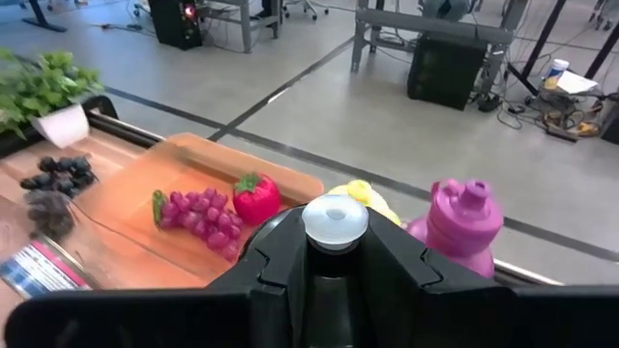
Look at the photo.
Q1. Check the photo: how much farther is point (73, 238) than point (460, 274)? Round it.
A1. 0.3 m.

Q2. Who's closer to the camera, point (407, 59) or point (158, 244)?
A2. Point (158, 244).

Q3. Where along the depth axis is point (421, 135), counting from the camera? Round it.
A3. 2.2 m.

